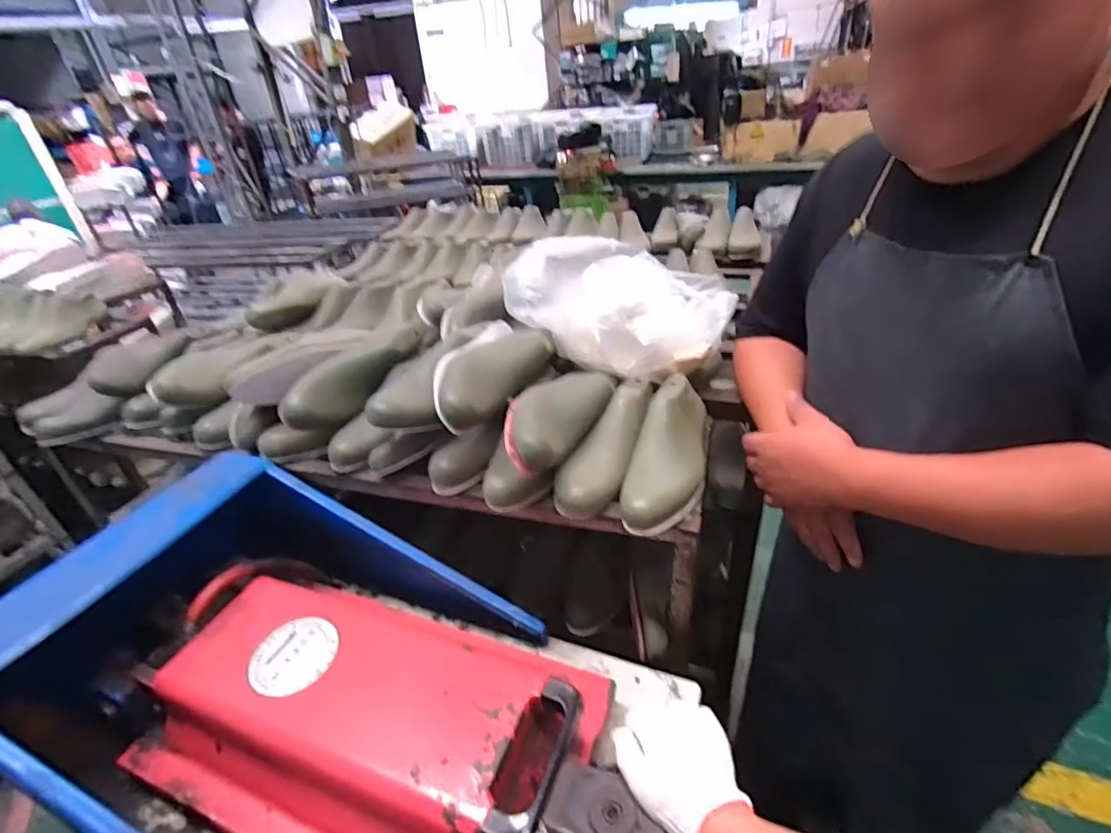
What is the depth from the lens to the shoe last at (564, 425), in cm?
71.3
